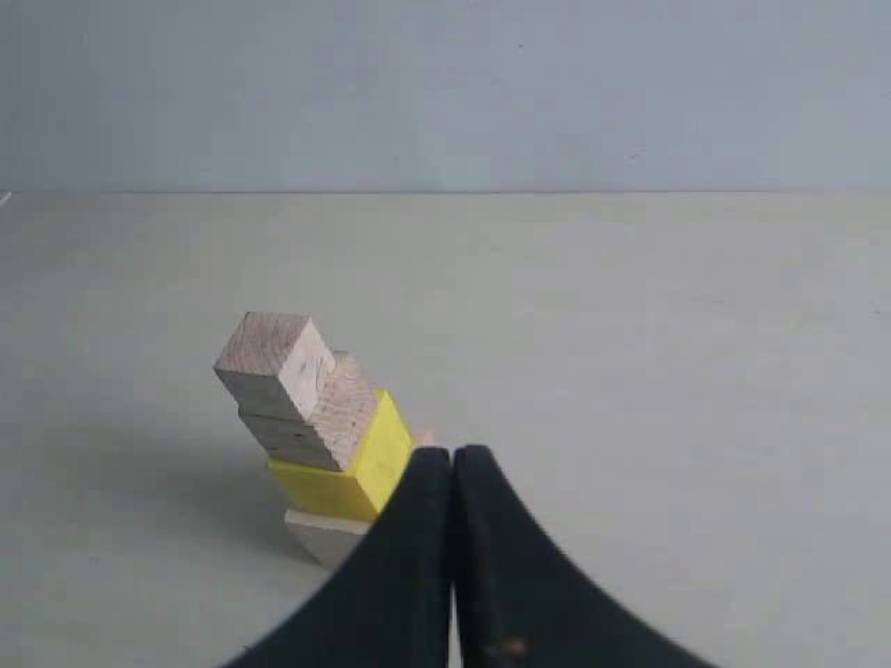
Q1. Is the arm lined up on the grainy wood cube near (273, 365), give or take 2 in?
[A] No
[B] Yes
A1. [A] No

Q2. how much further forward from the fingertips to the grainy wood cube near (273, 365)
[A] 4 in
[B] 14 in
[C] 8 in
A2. [C] 8 in

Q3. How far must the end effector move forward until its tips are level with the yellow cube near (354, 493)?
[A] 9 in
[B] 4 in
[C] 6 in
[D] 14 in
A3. [A] 9 in

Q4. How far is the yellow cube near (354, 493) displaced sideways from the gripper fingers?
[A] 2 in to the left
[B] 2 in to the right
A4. [A] 2 in to the left

